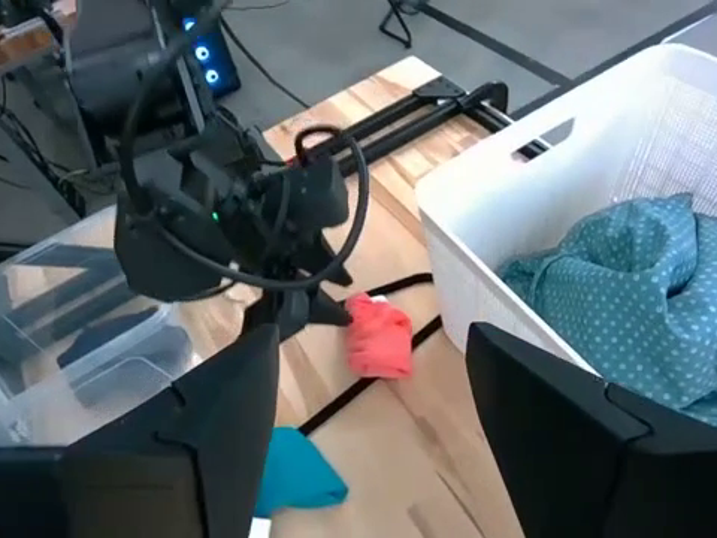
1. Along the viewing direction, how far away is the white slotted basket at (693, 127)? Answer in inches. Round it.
Around 18 inches.
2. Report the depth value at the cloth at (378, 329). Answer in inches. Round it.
Around 21 inches.
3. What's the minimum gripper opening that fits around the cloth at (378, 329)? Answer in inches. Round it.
Around 3 inches.
